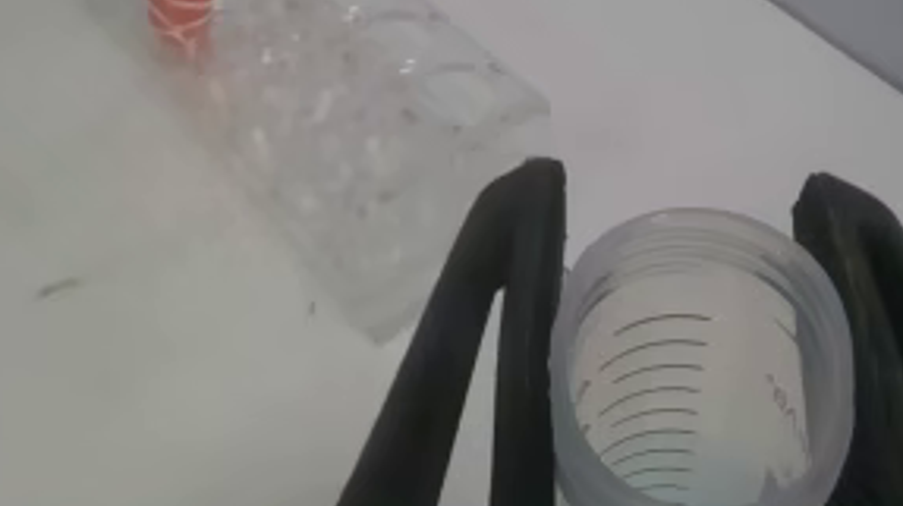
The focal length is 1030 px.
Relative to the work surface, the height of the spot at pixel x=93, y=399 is 0 mm.
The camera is 319 mm above the work surface.
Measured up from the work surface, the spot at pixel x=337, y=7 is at 53 mm.
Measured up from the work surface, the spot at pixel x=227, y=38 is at 34 mm.
